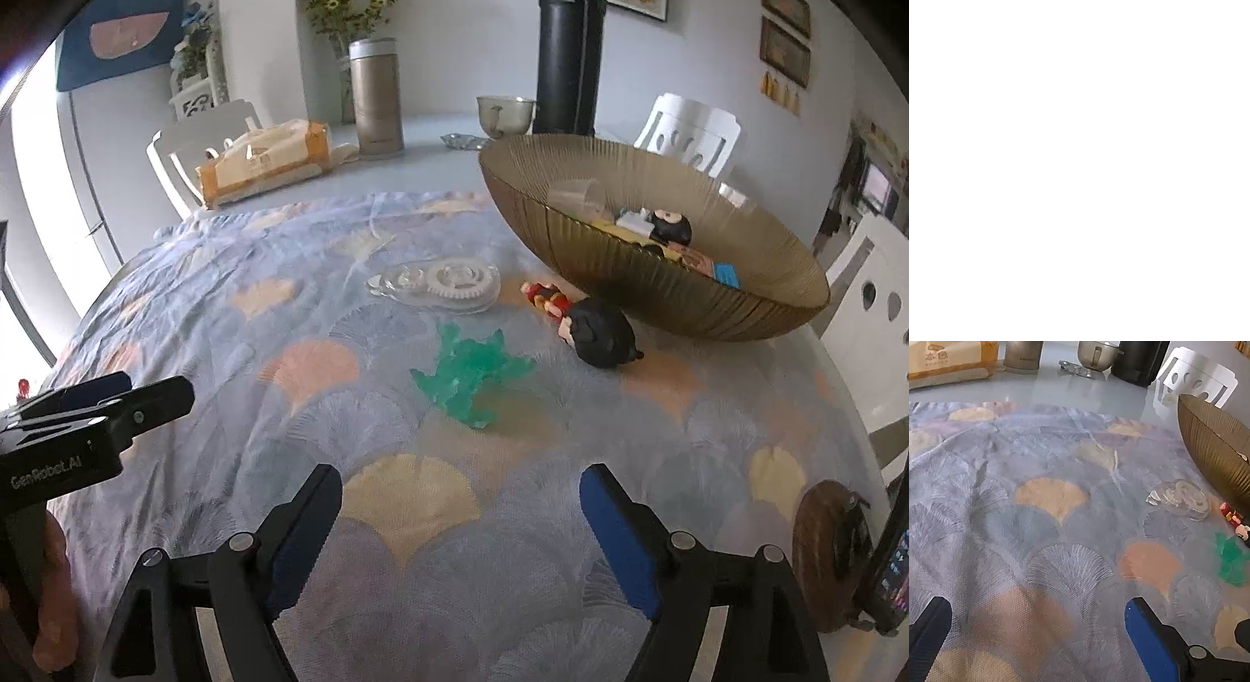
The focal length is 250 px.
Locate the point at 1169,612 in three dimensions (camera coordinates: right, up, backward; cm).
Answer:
(6.2, -6.4, -15.0)

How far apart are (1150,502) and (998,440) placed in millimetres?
152

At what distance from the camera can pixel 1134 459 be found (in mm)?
269

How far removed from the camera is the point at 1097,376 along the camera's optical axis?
52.1 centimetres

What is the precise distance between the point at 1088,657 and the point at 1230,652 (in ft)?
0.376

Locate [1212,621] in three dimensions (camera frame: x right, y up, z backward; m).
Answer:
(0.102, -0.076, -0.154)

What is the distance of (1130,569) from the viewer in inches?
6.50

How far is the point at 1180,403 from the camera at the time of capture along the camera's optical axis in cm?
26.8

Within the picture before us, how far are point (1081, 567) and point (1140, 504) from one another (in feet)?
0.301

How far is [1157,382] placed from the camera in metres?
0.727

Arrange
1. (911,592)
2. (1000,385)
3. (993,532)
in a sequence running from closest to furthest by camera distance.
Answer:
(911,592) → (993,532) → (1000,385)

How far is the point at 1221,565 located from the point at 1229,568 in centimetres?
1.0

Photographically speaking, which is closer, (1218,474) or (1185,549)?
(1185,549)

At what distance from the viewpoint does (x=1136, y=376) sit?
55.5 centimetres

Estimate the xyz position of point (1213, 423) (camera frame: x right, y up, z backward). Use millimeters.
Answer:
(234, 151, -367)

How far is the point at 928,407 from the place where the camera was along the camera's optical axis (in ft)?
0.786

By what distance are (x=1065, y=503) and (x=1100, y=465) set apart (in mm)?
72

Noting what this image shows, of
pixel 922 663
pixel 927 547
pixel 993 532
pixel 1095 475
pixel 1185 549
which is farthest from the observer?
pixel 1095 475

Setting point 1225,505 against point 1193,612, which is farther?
point 1225,505

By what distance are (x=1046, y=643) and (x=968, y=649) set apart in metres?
0.039

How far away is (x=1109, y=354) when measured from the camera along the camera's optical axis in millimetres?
527

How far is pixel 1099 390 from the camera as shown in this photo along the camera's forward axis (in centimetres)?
43.6
